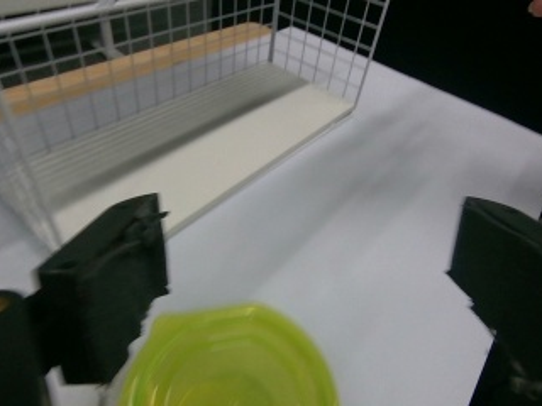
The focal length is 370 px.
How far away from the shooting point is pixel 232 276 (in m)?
0.299

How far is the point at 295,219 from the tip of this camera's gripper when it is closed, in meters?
0.239

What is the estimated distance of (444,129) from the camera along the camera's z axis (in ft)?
1.662

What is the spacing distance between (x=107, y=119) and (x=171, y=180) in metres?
0.135

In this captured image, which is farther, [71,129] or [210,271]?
[71,129]

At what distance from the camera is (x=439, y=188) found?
41.4cm

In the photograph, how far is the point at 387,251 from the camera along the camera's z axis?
338 mm

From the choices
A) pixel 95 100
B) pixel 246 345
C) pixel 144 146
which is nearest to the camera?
pixel 246 345

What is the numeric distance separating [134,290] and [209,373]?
5.11 inches

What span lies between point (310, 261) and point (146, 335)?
144 mm

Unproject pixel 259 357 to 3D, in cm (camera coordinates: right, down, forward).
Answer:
(-0.6, 8.3, 19.7)

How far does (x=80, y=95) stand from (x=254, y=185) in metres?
0.254

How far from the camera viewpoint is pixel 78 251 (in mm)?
68

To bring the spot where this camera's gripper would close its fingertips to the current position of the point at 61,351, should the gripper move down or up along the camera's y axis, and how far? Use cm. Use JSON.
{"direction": "down", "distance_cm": 1.9}

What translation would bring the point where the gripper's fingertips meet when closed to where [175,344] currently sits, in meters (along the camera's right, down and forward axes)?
(-0.061, 0.068, 0.082)

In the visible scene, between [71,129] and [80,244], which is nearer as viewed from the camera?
[80,244]

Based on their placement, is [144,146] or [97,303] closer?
[97,303]

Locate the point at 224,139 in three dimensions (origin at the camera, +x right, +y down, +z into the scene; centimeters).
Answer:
(-5.1, -6.9, 40.3)

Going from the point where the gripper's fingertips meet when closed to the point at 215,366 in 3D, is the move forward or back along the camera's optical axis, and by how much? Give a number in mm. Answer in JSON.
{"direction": "forward", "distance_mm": 79}

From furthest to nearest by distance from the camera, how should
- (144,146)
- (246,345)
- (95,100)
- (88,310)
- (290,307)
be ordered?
(95,100) → (144,146) → (290,307) → (246,345) → (88,310)

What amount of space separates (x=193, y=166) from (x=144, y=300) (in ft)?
0.954

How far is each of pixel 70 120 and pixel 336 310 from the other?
33.7cm

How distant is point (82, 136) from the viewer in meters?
0.375

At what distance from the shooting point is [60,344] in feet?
0.215

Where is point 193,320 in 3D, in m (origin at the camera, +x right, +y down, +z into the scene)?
(-0.043, 0.065, 0.204)

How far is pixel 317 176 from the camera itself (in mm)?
401

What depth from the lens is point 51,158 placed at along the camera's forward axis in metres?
0.346
